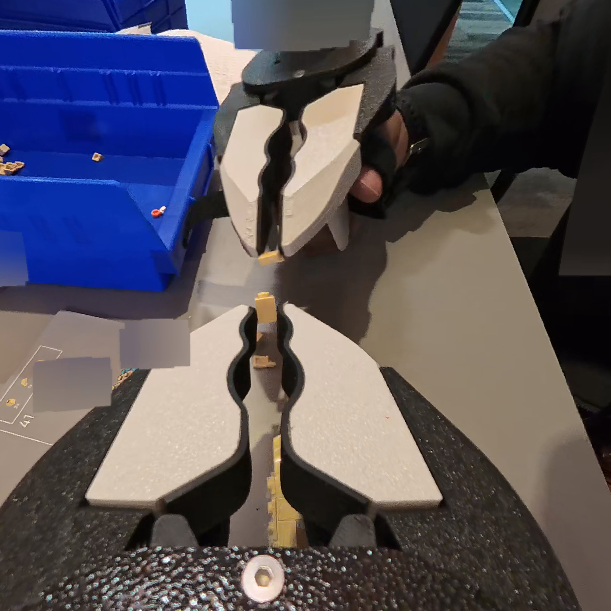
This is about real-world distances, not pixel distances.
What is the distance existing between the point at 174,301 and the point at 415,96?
243 millimetres

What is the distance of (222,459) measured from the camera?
6.5 cm

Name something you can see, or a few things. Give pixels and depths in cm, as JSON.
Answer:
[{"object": "tan plate", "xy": [269, 258], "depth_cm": 14.6}, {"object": "blue bin", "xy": [30, 201], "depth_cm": 19.0}, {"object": "tabletop", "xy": [439, 328], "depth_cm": 27.3}]

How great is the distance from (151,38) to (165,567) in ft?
1.284

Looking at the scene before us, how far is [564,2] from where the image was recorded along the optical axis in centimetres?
66.4

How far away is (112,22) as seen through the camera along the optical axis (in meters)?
0.446

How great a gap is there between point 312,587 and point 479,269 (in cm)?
31.2

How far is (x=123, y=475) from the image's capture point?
6.0cm

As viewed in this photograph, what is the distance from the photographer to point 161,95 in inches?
13.36

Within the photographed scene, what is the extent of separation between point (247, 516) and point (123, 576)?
15.6 centimetres

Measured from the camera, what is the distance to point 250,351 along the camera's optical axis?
12.1cm

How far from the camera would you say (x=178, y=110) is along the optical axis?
0.348 metres

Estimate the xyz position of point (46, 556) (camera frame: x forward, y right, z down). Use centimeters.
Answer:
(4.7, -4.1, 3.9)

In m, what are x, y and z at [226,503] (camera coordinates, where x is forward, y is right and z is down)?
(0.067, -0.017, 0.041)

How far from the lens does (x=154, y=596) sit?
41 mm
